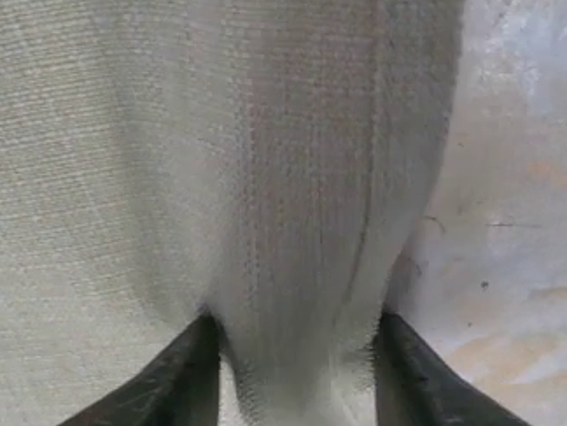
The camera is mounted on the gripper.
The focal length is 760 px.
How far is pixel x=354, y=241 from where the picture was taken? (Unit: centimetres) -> 12.9 centimetres
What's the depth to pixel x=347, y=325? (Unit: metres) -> 0.143 metres
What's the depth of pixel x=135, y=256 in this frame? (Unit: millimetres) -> 134 millimetres
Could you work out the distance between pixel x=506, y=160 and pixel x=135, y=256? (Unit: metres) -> 0.065 metres
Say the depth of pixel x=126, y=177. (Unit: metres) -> 0.123 metres
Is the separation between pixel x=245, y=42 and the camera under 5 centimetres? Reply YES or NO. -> NO
